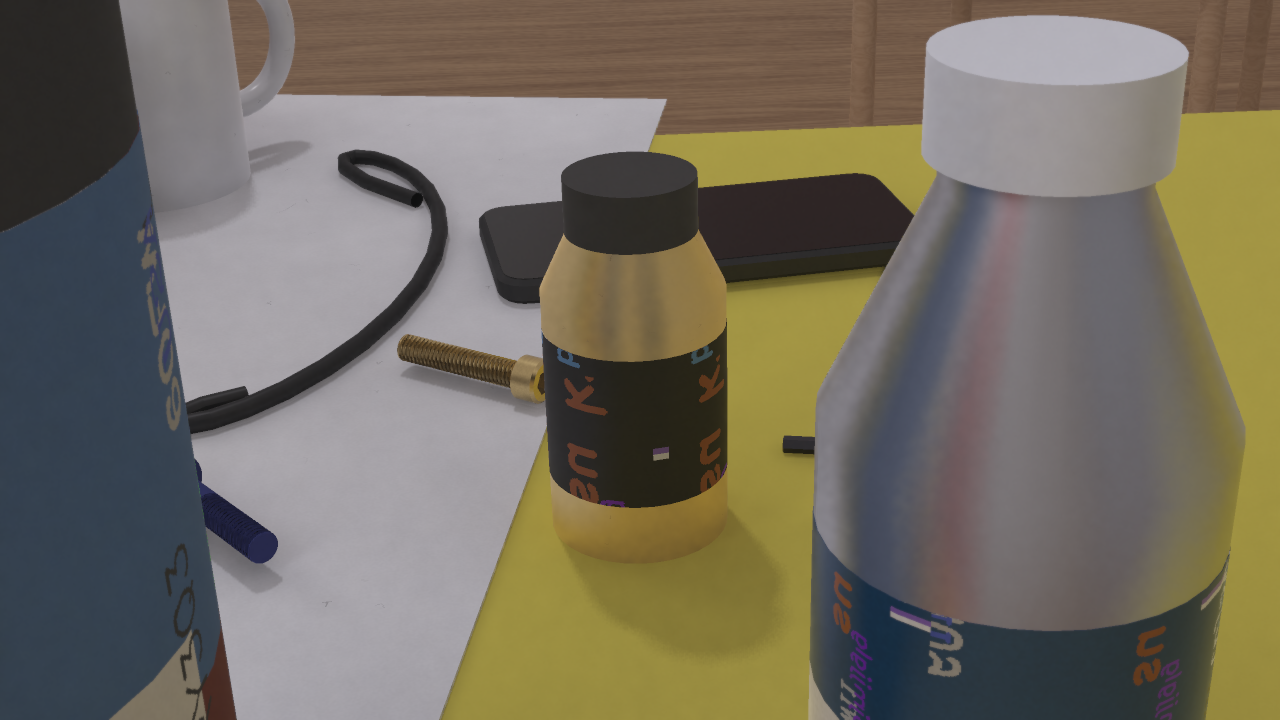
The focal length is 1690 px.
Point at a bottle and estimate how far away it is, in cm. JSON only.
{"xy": [635, 363], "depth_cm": 36.7}
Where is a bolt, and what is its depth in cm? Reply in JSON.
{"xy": [478, 366], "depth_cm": 46.5}
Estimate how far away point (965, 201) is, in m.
0.20
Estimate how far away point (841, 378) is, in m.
0.21
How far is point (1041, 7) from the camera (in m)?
3.40
